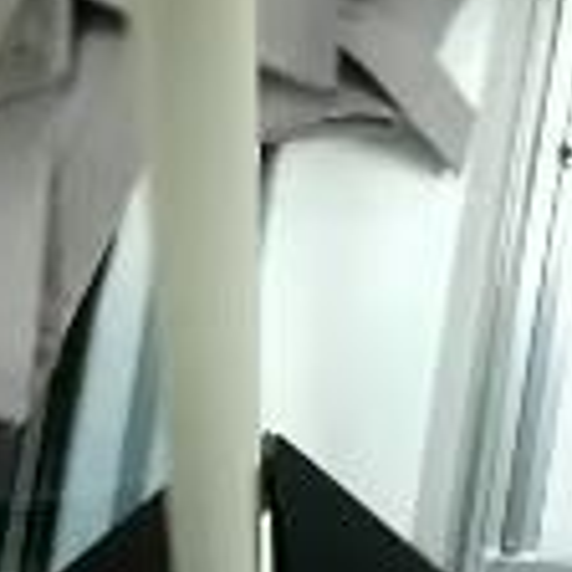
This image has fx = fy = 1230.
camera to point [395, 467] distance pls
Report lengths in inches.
around 14.1 inches
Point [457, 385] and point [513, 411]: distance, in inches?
around 0.7 inches
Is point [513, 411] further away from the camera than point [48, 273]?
yep
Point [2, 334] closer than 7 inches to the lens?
nope
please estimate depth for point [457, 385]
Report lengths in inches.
around 14.4 inches
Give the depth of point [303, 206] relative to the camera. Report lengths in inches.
around 13.7 inches
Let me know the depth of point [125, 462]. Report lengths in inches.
around 12.9 inches
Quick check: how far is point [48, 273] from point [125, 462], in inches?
around 2.2 inches
